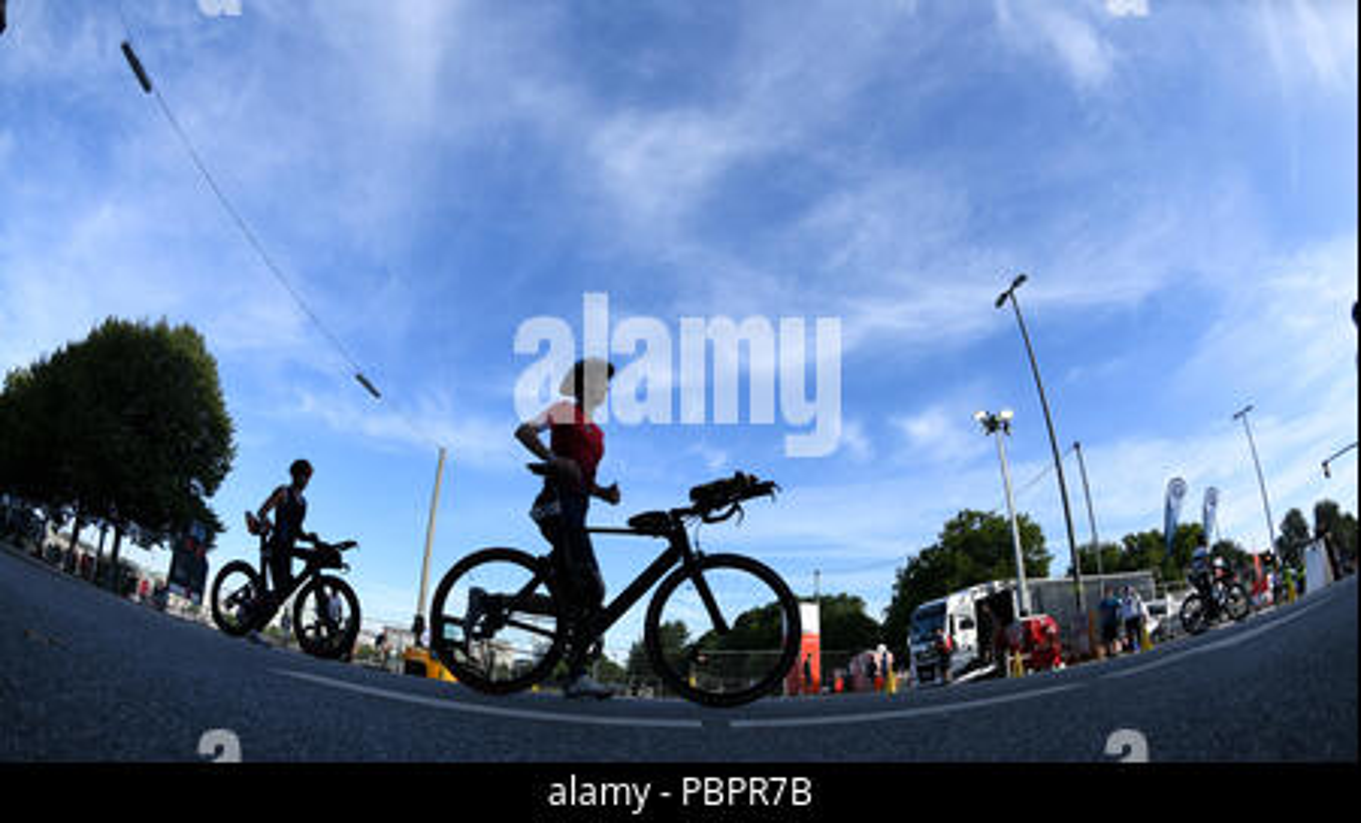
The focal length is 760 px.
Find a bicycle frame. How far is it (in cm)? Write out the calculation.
Position in the image: (639, 582)
Opposite edges: (512, 597), (697, 570)
Size in pixels = sqrt((697 - 512)^2 + (597 - 570)^2) = 187 px
Physical size ≈ 100.5 cm
Distance from the camera = focal length * physical size / size in pixels = 760 * 100.5 / 187 = 408.4 cm
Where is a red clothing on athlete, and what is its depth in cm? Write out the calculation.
Position in the image: (573, 437)
Opposite edges: (551, 406), (594, 482)
Size in pixels = sqrt((594 - 551)^2 + (482 - 406)^2) = 87 px
Physical size ≈ 38.3 cm
Distance from the camera = focal length * physical size / size in pixels = 760 * 38.3 / 87 = 334.6 cm
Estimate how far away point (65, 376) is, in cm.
304.5
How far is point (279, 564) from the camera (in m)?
3.62
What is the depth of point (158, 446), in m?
3.36
